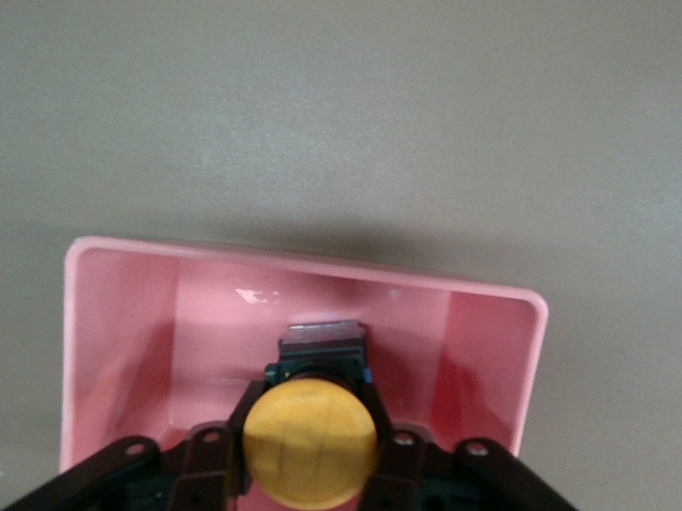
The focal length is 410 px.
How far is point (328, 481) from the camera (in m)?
0.120
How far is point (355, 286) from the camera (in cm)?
19.2
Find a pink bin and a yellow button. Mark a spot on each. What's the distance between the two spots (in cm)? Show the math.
Pink bin: pixel (172, 325), depth ≈ 18.7 cm
Yellow button: pixel (309, 430), depth ≈ 12.1 cm
Difference across the image ≈ 7.1 cm
Depth difference = 18.7 − 12.1 = 6.6 cm
Total distance = √(difference across the image² + depth difference²) = √(7.1² + 6.6²) = 9.7 cm
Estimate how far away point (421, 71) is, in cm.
18.0
